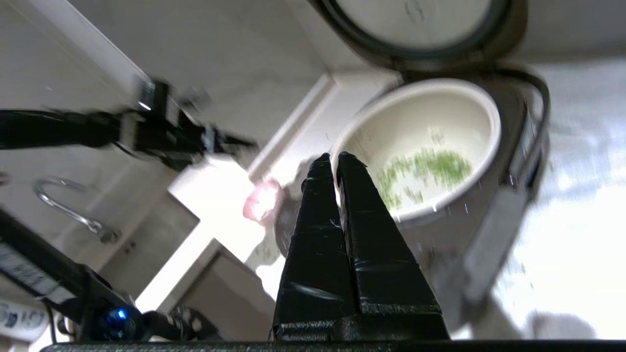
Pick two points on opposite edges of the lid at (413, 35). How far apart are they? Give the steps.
Real span ≈ 25.3 cm
Endpoints: (340, 35), (522, 35)
Span in pixels = 522 - 340 = 182 px
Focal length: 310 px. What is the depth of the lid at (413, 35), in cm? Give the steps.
Depth = focal length * real span / span in pixels = 310 * 25.3 / 182 = 43.1 cm
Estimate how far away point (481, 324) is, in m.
0.38
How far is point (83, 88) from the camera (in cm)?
103.9
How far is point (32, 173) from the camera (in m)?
1.03
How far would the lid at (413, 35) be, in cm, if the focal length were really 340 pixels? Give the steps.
Depth = focal length * real span / span in pixels = 340 * 25.3 / 182 = 47.3 cm
